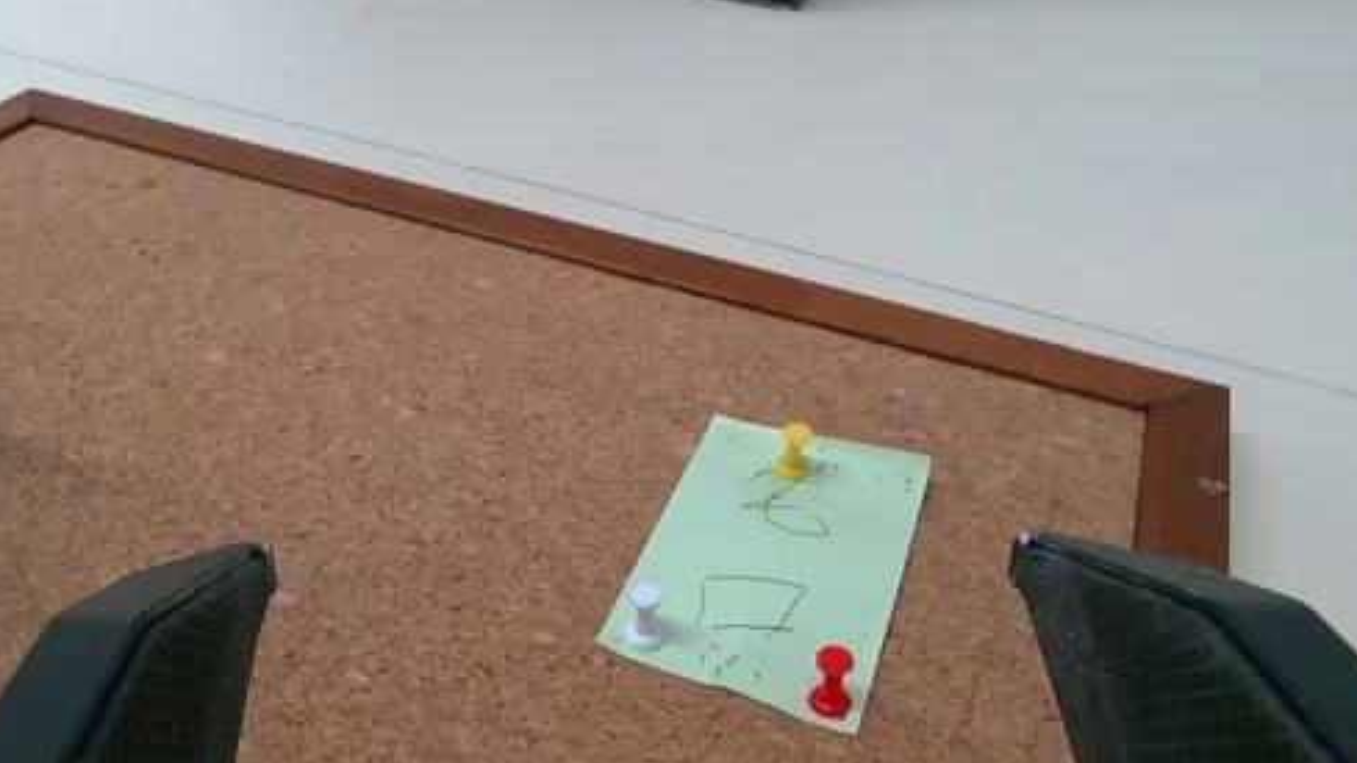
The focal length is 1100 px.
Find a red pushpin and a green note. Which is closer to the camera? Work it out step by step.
Red pushpin: at (828, 681), depth ≈ 19.2 cm
Green note: at (770, 564), depth ≈ 22.3 cm
Depths: 19.2 < 22.3
Closer: red pushpin
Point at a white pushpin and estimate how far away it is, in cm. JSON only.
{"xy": [642, 617], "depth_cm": 20.5}
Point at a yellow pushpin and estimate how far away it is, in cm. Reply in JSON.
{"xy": [795, 448], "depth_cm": 24.1}
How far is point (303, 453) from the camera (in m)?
0.248
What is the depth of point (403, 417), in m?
0.258
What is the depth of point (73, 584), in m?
0.217
